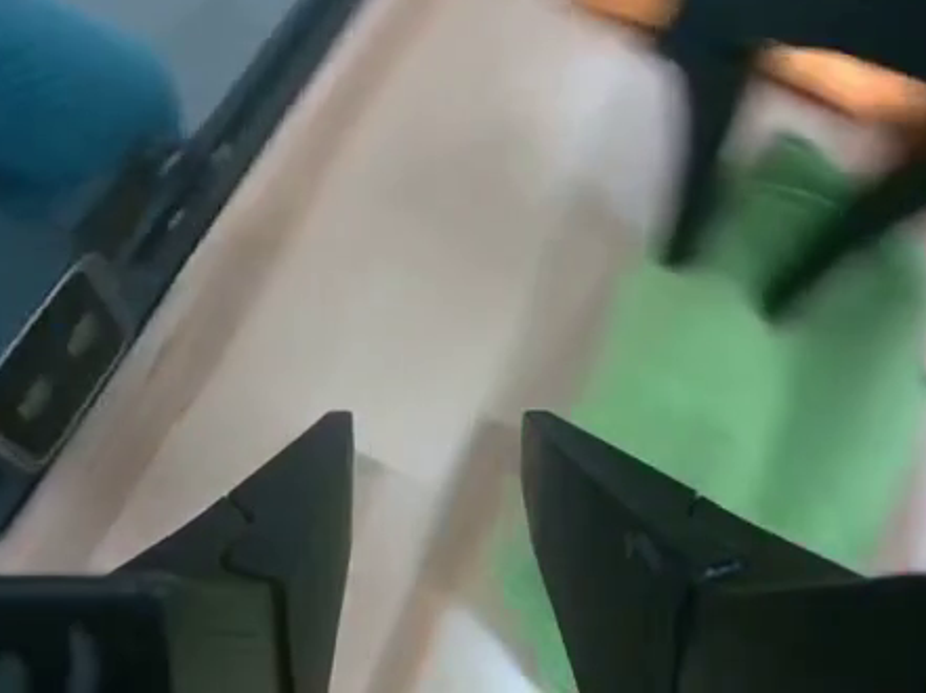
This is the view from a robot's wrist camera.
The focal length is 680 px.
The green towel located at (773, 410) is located one hundred sixty-two millimetres from the end effector's fingertips.
